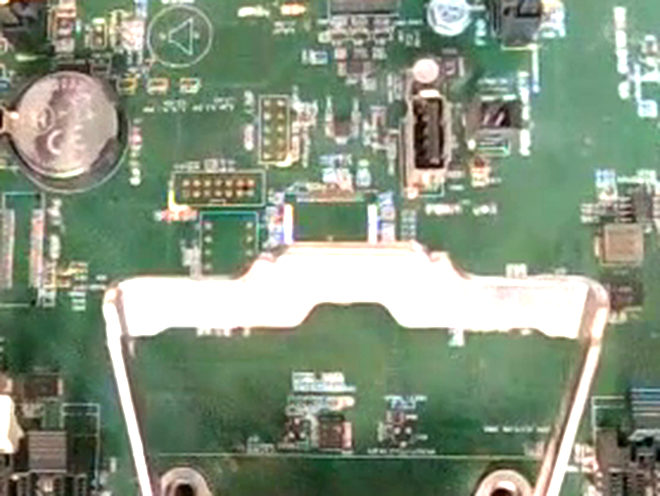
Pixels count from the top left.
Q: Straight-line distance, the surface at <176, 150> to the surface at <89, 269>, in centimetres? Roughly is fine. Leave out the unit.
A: 3
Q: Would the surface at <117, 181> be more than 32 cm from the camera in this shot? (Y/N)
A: N
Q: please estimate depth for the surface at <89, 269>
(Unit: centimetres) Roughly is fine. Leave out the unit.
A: 17
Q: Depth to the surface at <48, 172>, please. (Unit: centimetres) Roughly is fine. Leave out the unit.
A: 17
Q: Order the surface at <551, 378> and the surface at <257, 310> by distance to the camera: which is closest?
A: surface at <257, 310>
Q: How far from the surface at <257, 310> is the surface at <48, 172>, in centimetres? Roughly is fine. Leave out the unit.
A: 7
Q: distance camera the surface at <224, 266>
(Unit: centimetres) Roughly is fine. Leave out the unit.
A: 17
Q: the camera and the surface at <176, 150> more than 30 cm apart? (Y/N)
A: N
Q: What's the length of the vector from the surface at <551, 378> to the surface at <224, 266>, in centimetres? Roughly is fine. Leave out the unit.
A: 6
